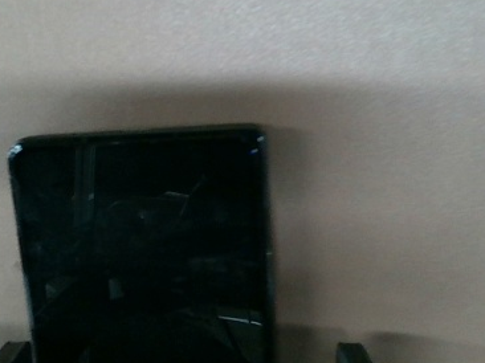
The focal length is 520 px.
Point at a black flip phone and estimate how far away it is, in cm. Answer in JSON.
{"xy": [147, 257], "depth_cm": 13.0}
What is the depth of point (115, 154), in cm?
12.7
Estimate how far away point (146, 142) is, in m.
0.125
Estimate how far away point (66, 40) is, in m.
0.142
